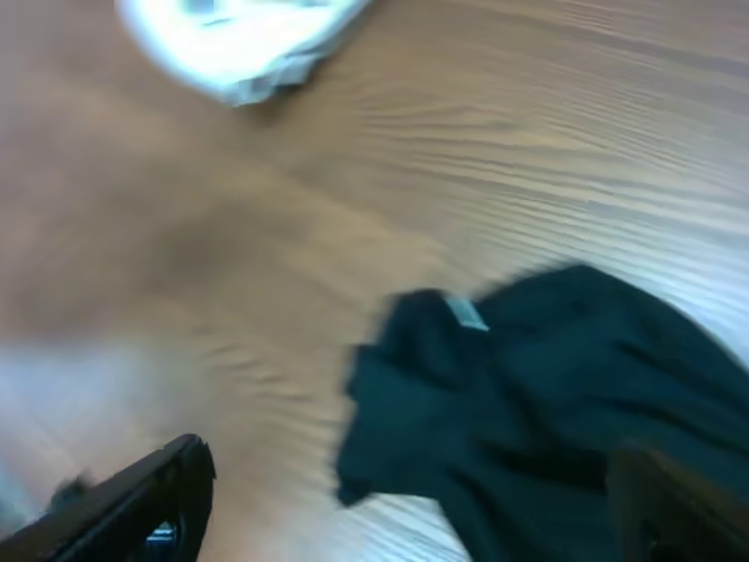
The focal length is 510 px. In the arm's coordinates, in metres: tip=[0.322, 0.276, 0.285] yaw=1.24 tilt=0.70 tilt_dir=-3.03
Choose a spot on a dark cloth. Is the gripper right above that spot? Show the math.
Dark cloth: pixel (498, 411)
Where the gripper would land: (542, 402)
Offset right in the image ~ -0.030 m
Offset up in the image ~ -0.006 m
Image right, in the arm's axes = (cos(yaw), sin(yaw)) = (cos(1.24), sin(1.24)) = (0.325, 0.946)
Image up, in the arm's axes = (-sin(yaw), cos(yaw)) = (-0.946, 0.325)
Move = offset right * image right + offset up * image up = -0.030 * (0.325, 0.946) + (-0.006) * (-0.946, 0.325) = (-0.004, -0.030) m
Goal = tip + move = (0.322, 0.276) + (-0.004, -0.030) = (0.318, 0.246) m
Distance to move = sqrt((-0.004)**2 + (-0.030)**2) = 0.030 m
Lined up (within 0.02 m)? 0.030 >= 0.02, so no
